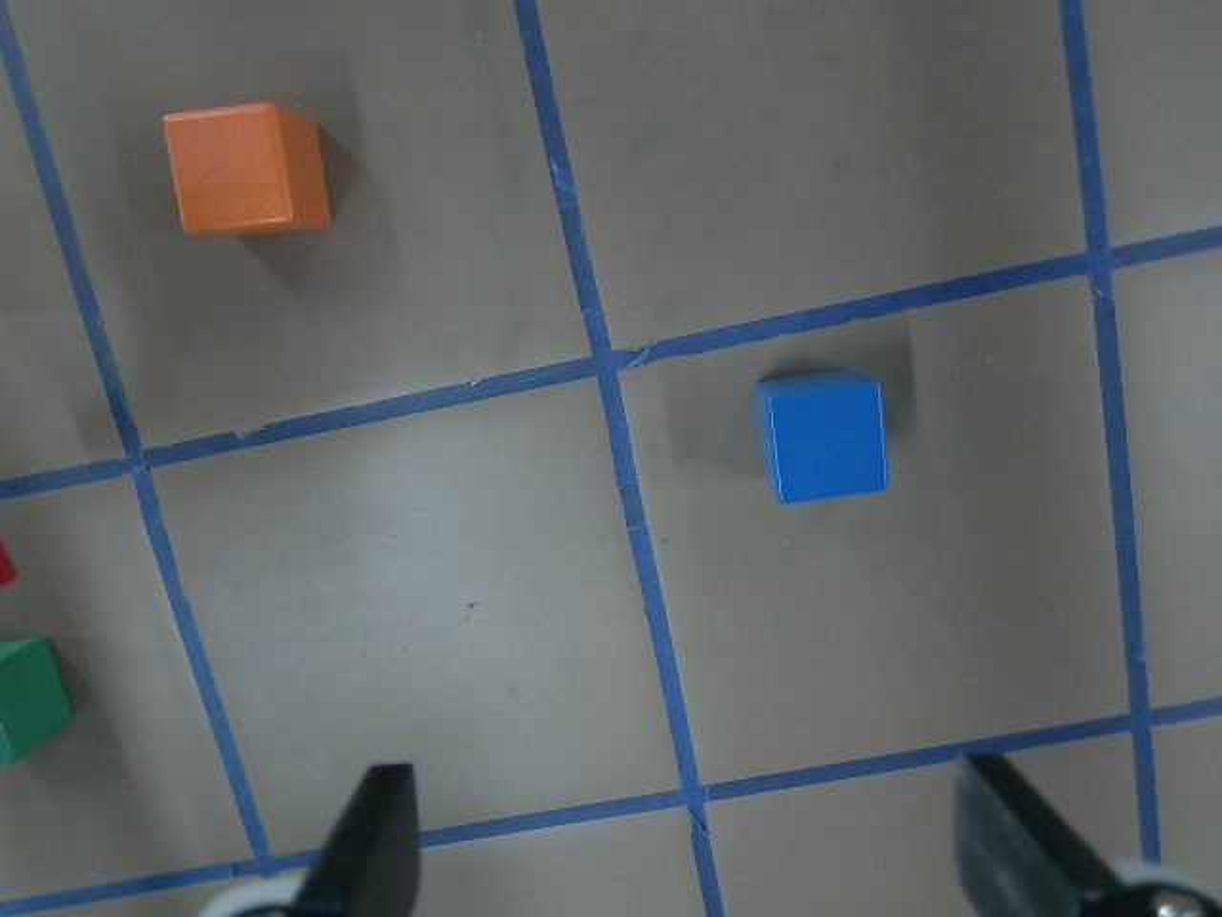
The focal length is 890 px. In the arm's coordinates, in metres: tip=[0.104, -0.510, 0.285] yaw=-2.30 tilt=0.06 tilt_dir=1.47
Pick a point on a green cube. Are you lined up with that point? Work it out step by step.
Green cube: pixel (35, 707)
Spot straight below the gripper: (666, 491)
Offset right in the picture ≈ -0.329 m
Offset up in the picture ≈ -0.106 m
Picture right, in the arm's axes = (cos(yaw), sin(yaw)) = (cos(-2.30), sin(-2.30)) = (-0.666, -0.746)
Picture up, in the arm's axes = (-sin(yaw), cos(yaw)) = (0.746, -0.666)
Move = offset right × picture right + offset up × picture up = -0.329 × (-0.666, -0.746) + (-0.106) × (0.746, -0.666) = (0.140, 0.316) m
Goal = tip + move = (0.104, -0.510) + (0.140, 0.316) = (0.244, -0.194) m
Length of the move = √(0.140² + 0.316²) = 0.346 m
Lined up (within 0.02 m)? 0.346 ≥ 0.02, so no
